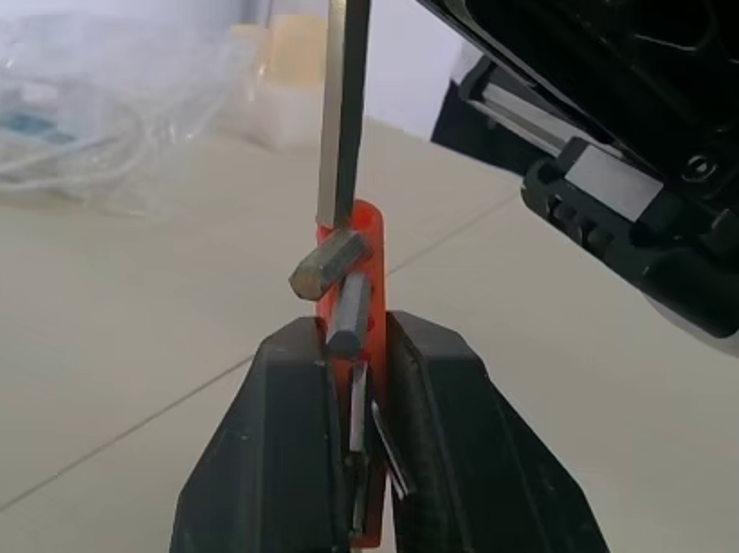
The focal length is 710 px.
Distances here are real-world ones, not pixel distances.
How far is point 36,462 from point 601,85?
0.864ft

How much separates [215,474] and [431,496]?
0.020 metres

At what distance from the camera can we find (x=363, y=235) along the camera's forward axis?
9.1 centimetres

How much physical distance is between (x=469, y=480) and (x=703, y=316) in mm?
65

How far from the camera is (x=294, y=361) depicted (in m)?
0.077

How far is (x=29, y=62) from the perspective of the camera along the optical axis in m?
0.601

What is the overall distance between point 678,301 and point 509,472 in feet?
0.194

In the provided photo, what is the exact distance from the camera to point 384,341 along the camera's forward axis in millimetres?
88

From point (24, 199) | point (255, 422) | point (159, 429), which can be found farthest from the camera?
point (24, 199)

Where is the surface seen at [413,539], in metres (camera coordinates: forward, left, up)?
(0.071, -0.004, -0.026)

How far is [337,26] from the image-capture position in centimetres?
7.2

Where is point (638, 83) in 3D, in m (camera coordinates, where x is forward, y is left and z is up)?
(0.083, -0.030, 0.022)

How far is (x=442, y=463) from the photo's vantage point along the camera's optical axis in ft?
0.218

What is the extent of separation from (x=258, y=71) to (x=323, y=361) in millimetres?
619

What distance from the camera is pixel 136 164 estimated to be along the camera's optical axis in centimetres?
53.1

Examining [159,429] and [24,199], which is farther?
[24,199]

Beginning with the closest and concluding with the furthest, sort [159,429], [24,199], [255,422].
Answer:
[255,422] → [159,429] → [24,199]

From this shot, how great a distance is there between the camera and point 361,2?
2.75 inches

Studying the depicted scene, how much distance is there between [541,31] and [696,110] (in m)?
0.024

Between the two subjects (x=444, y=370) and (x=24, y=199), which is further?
(x=24, y=199)

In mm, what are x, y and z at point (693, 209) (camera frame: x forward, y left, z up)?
(103, -45, 9)

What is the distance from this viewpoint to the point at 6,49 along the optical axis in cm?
61.6
